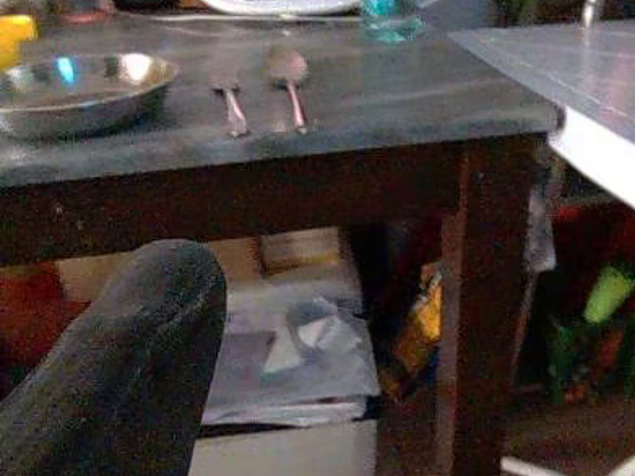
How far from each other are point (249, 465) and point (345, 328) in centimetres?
23.7

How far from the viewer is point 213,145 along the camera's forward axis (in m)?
0.481

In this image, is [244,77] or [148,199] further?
[244,77]

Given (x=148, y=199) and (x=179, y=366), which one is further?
(x=148, y=199)

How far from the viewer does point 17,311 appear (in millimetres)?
1092

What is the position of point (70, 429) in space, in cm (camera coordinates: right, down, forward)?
(-2.3, 1.8, 6.3)

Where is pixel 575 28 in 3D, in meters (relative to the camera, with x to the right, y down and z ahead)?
(0.310, -0.252, 0.763)

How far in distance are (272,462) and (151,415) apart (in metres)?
0.933

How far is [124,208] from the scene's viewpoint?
1.657ft

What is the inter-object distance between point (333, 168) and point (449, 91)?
0.419 feet

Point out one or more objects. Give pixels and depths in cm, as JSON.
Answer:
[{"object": "fork", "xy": [229, 101], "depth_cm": 55.2}, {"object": "dark counter", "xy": [359, 101], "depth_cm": 54.5}, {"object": "steel bowl", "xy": [69, 91], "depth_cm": 58.5}]

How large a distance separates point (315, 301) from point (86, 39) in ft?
1.575

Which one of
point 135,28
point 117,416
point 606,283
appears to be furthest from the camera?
point 606,283

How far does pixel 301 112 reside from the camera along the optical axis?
20.53 inches

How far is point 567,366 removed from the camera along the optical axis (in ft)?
3.444

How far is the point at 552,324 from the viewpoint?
3.387 ft

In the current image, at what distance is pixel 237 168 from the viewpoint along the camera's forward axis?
50.0 centimetres

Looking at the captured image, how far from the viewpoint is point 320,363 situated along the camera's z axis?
94.1cm
